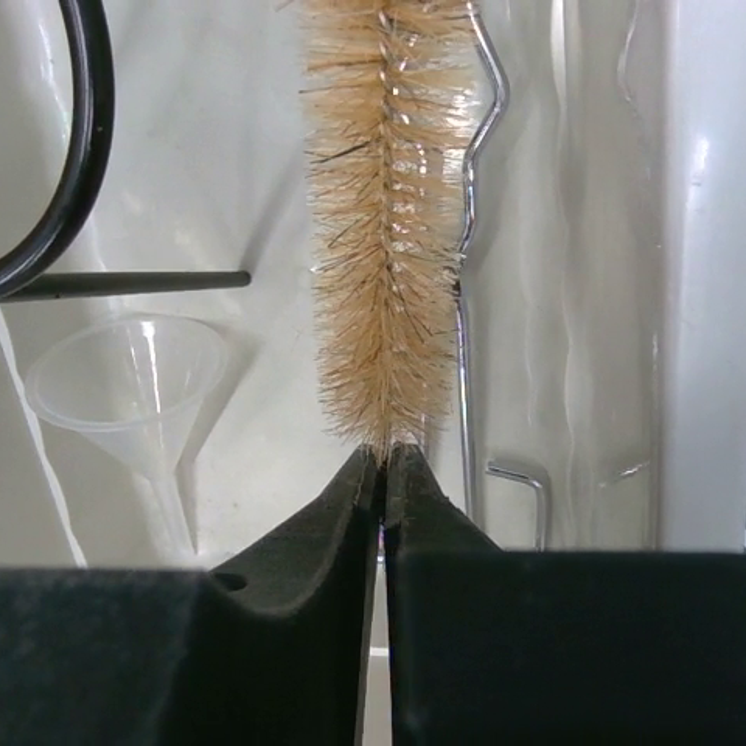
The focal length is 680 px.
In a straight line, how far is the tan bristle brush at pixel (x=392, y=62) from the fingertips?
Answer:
0.084 m
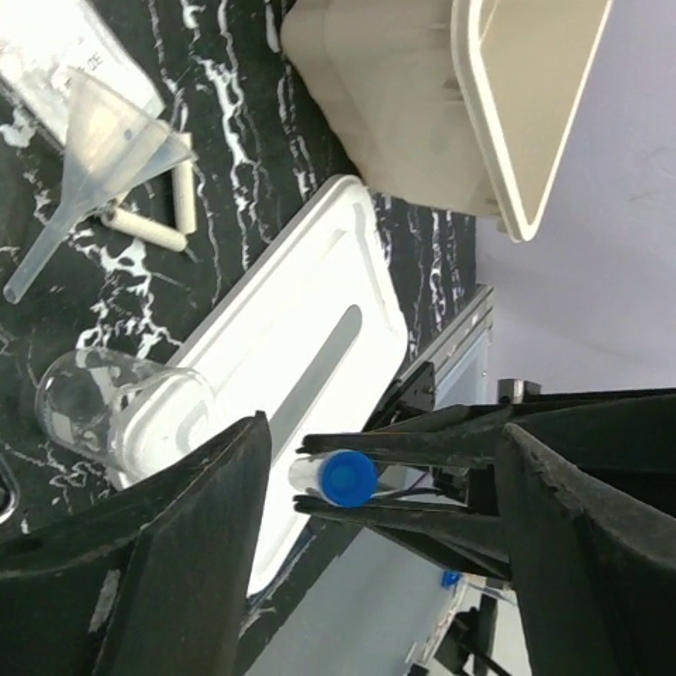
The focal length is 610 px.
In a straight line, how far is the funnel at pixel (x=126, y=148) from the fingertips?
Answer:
0.223 m
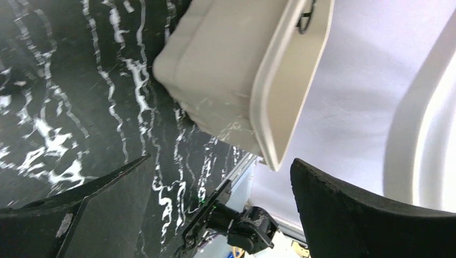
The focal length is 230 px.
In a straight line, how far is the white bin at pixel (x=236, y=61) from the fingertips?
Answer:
0.098 m
